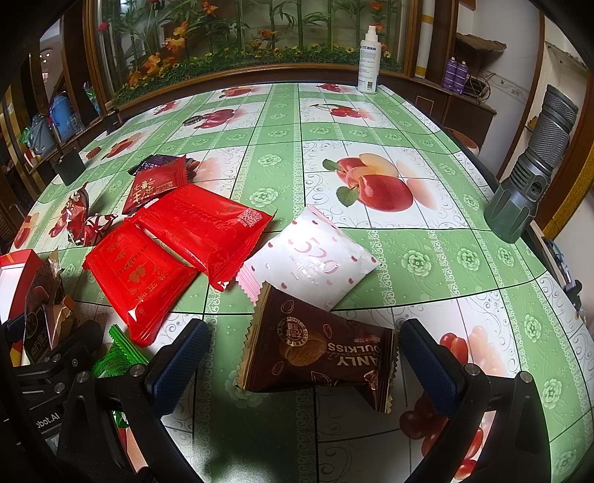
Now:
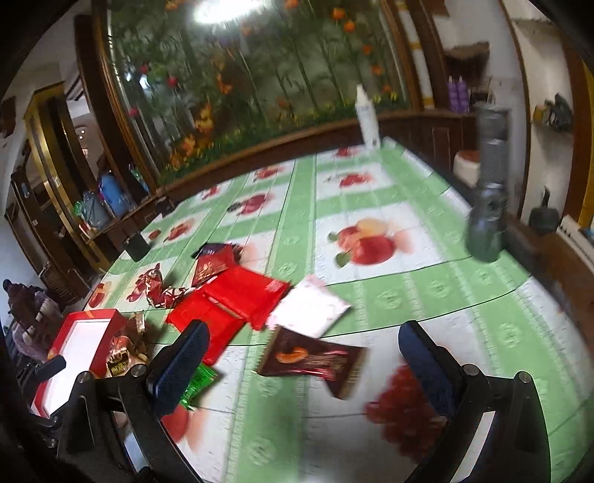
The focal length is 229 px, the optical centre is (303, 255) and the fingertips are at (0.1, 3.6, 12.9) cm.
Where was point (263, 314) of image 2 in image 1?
[230, 263]
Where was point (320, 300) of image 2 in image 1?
[337, 248]
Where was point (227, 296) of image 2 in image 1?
[172, 229]
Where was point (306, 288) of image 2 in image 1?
[313, 225]
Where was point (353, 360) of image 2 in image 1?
[388, 351]
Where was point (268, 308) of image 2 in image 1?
[239, 252]
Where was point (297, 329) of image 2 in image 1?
[295, 294]
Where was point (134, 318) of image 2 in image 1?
[49, 261]
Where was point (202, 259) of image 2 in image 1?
[142, 174]
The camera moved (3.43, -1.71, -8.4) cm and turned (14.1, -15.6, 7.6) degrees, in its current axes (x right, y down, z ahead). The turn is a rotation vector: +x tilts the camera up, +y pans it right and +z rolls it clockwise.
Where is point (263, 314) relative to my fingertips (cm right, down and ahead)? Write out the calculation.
Match in image 1: (230, 263)
Lens distortion: small
Corrected for the turn = (230, 263) rotated by (-14.1, 15.6, -7.6) degrees = (299, 325)
Disparity in x = 299 − 263 = 36 px
Pixels from centre = 299 − 303 = -4 px
Depth = (focal length × move right − pixels from centre × move ahead) / disparity = (229 × 3.43 − (-4) × (-8.4)) / 36 = (785.47 − 33.6) / 36 = 751.87 / 36 = 20.9 cm
Right of the camera ≈ -3.7 cm
Down from the camera ≈ 5.6 cm
Offset = (right, down, depth) − fingertips = (-3.7, 5.6, 20.9) − (0.1, 3.6, 12.9) = (-3.8, 2.0, 8.0) cm
Between the fingers? no
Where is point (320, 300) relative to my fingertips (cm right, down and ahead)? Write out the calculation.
Match in image 1: (337, 248)
Lens distortion: small
Corrected for the turn = (337, 248) rotated by (-14.1, 15.6, -7.6) degrees = (409, 298)
Disparity in x = 409 − 320 = 89 px
Pixels from centre = 409 − 303 = 106 px
Depth = (focal length × move right − pixels from centre × move ahead) / disparity = (229 × 3.43 − 106 × (-8.4)) / 89 = (785.47 − (-890.4)) / 89 = 1675.87 / 89 = 18.8 cm
Right of the camera = (x − centre x) × depth / focal length = (320 − 303) × 18.8 / 229 = 1.4 cm
Down from the camera = (y − centre y) × depth / focal length = (300 − 255) × 18.8 / 229 = 3.7 cm
Offset = (right, down, depth) − fingertips = (1.4, 3.7, 18.8) − (0.1, 3.6, 12.9) = (1.3, 0.1, 5.9) cm
Between the fingers? no
